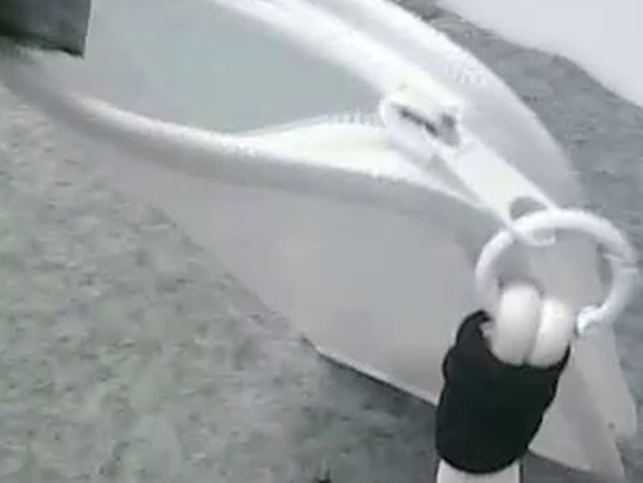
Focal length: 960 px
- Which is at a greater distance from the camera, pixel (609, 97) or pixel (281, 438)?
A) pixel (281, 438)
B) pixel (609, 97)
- B
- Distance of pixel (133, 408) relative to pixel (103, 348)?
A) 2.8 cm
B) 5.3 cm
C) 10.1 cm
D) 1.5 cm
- A
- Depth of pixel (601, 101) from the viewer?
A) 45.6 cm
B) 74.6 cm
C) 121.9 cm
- A
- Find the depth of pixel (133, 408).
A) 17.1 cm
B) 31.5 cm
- B
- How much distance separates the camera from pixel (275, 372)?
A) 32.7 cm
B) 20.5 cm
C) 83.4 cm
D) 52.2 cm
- A
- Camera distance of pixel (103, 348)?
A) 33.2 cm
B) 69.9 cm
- A
